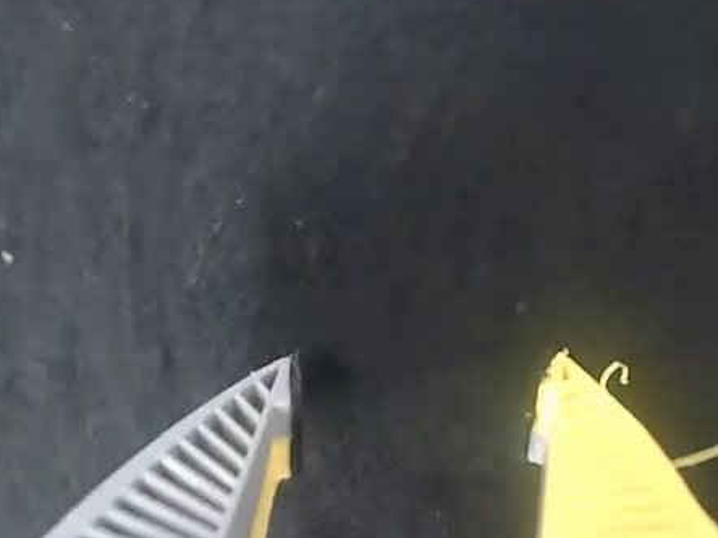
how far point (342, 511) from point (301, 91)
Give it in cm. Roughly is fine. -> 7
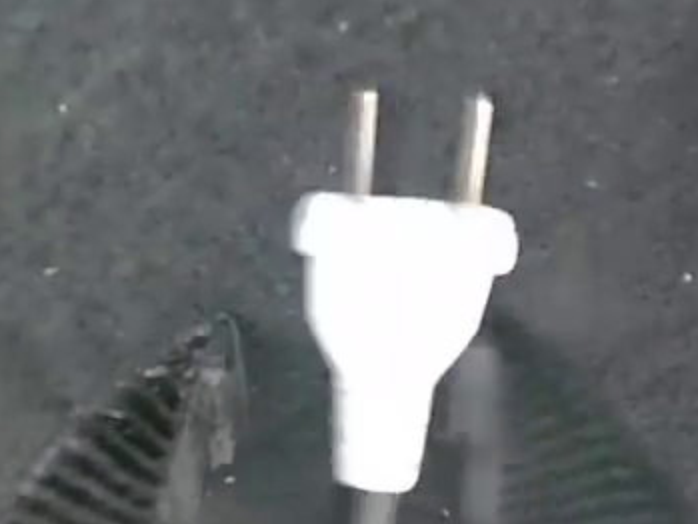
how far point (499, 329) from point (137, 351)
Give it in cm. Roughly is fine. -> 5
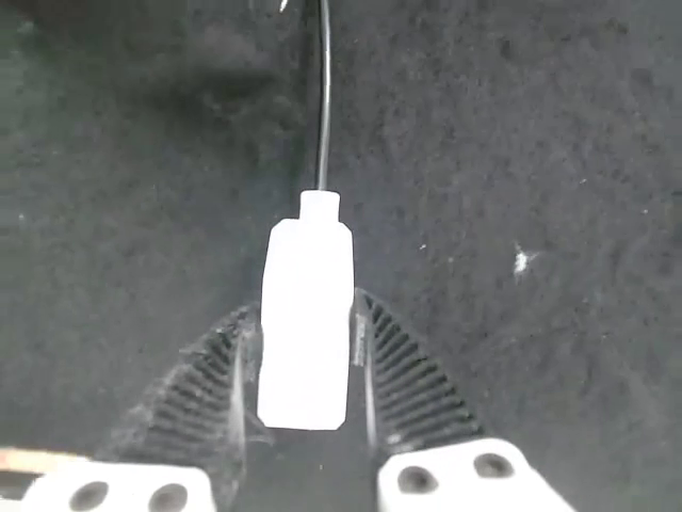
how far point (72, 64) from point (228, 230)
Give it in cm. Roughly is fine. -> 6
